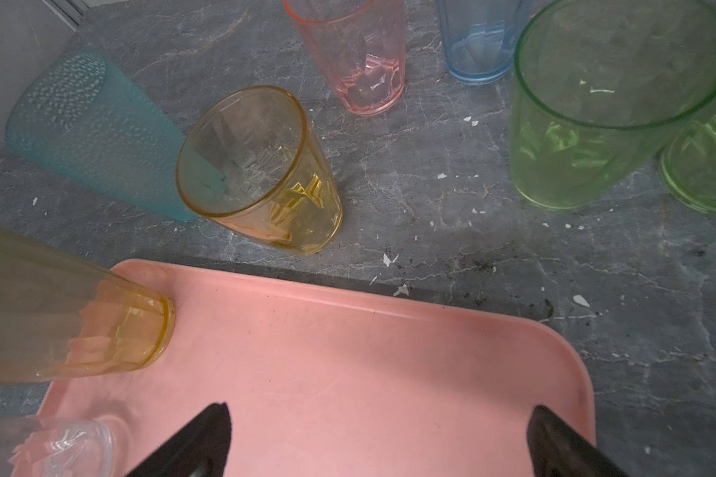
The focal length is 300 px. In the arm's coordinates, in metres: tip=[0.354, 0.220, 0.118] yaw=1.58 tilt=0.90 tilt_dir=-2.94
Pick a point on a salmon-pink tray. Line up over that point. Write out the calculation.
Salmon-pink tray: pixel (380, 396)
Where the gripper would land: (415, 401)
Error right in the image ≈ -0.022 m
Error up in the image ≈ 0.003 m
Image right, in the arm's axes = (cos(yaw), sin(yaw)) = (cos(1.58), sin(1.58)) = (-0.009, 1.000)
Image up, in the arm's axes = (-sin(yaw), cos(yaw)) = (-1.000, -0.009)
Move = error right * image right + error up * image up = -0.022 * (-0.009, 1.000) + 0.003 * (-1.000, -0.009) = (-0.003, -0.022) m
Goal = tip + move = (0.354, 0.220) + (-0.003, -0.022) = (0.351, 0.198) m
Distance to move = sqrt((-0.003)^2 + (-0.022)^2) = 0.022 m
Lined up before moving (within 0.02 m)? 0.022 >= 0.02, so no
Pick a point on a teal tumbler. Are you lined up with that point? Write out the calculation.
Teal tumbler: pixel (87, 125)
Where the gripper would land: (415, 401)
Error right in the image ≈ -0.176 m
Error up in the image ≈ 0.146 m
Image right, in the arm's axes = (cos(yaw), sin(yaw)) = (cos(1.58), sin(1.58)) = (-0.009, 1.000)
Image up, in the arm's axes = (-sin(yaw), cos(yaw)) = (-1.000, -0.009)
Move = error right * image right + error up * image up = -0.176 * (-0.009, 1.000) + 0.146 * (-1.000, -0.009) = (-0.144, -0.177) m
Goal = tip + move = (0.354, 0.220) + (-0.144, -0.177) = (0.210, 0.043) m
Distance to move = sqrt((-0.144)^2 + (-0.177)^2) = 0.228 m
Lined up (within 0.02 m)? 0.228 >= 0.02, so no
